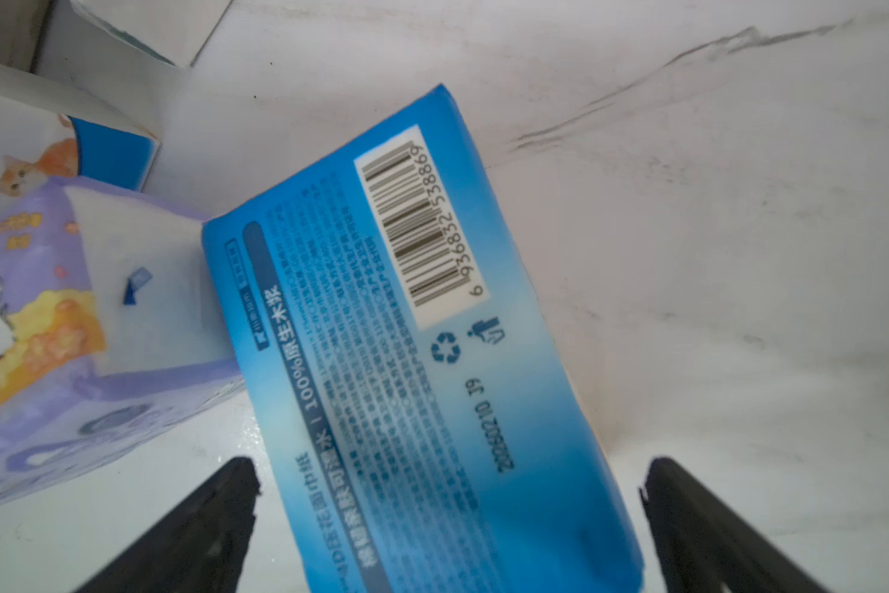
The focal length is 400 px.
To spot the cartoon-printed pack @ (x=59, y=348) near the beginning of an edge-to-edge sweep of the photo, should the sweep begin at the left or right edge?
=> left
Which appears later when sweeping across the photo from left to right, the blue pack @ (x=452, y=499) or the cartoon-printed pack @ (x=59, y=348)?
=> the blue pack
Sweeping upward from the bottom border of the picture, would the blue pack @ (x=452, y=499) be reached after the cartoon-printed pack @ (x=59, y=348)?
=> no
